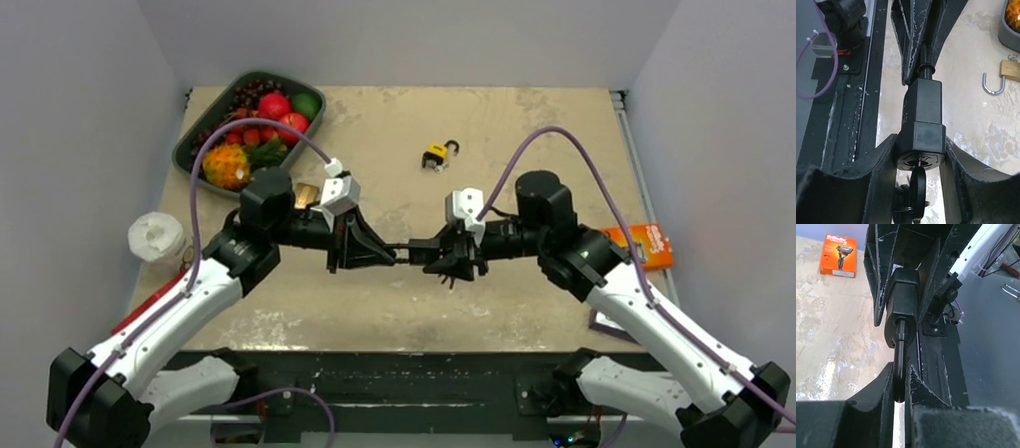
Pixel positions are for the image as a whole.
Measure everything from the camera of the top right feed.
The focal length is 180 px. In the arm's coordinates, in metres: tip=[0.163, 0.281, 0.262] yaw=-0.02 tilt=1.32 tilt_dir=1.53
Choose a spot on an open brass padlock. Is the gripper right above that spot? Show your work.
Open brass padlock: at (1010, 71)
Where the gripper would land: (918, 136)
Gap right in the picture: about 0.253 m
Gap up in the picture: about 0.259 m
Picture right, in the arm's axes = (cos(yaw), sin(yaw)) = (cos(-0.02), sin(-0.02)) = (1.000, -0.020)
Picture up, in the arm's axes = (-sin(yaw), cos(yaw)) = (0.020, 1.000)
Move = gap right * picture right + gap up * picture up = 0.253 * (1.000, -0.020) + 0.259 * (0.020, 1.000) = (0.258, 0.254) m
Goal = tip + move = (0.163, 0.281) + (0.258, 0.254) = (0.421, 0.535) m
Distance to move = sqrt(0.258^2 + 0.254^2) = 0.362 m
Lined up (within 0.02 m)? 0.362 >= 0.02, so no
